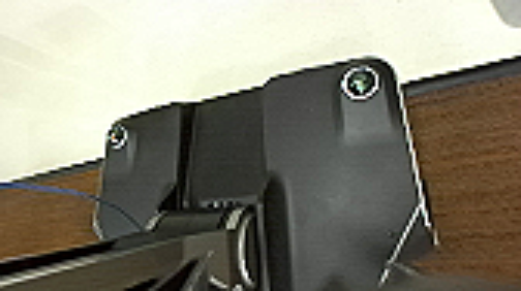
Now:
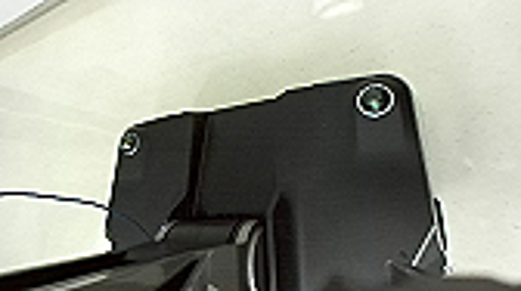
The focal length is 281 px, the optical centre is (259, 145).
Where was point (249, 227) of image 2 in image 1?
[240, 211]
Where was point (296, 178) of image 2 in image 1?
[284, 162]
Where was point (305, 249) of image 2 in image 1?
[295, 232]
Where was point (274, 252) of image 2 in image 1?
[265, 236]
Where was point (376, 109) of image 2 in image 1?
[361, 91]
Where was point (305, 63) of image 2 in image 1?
[292, 51]
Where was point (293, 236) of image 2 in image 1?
[283, 220]
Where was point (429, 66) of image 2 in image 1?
[414, 51]
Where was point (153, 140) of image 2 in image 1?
[141, 133]
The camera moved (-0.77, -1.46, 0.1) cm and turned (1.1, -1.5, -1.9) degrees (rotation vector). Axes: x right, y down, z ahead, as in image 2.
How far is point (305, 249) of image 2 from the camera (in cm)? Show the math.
In image 1: (295, 232)
Lens distortion: small
With the camera's turn undone = (295, 232) rotated by (-1.1, 1.5, 1.9) degrees = (300, 240)
Disparity in y = 240 - 249 = -9 px, too small to triangulate
Depth ≈ 43.1 cm
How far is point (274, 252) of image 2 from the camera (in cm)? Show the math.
In image 1: (265, 236)
Lens distortion: small
With the camera's turn undone = (265, 236) rotated by (-1.1, 1.5, 1.9) degrees = (269, 242)
Disparity in y = 242 - 252 = -10 px
Pixels from centre = 242 - 145 = 97 px
Depth = (focal length · move down - pixels from centre · move ahead) / disparity = (281 · (-1.46) - 97 · 0.1) / (-10) = (-410.26 - 9.7) / (-10) = -419.96 / (-10) = 42.0 cm
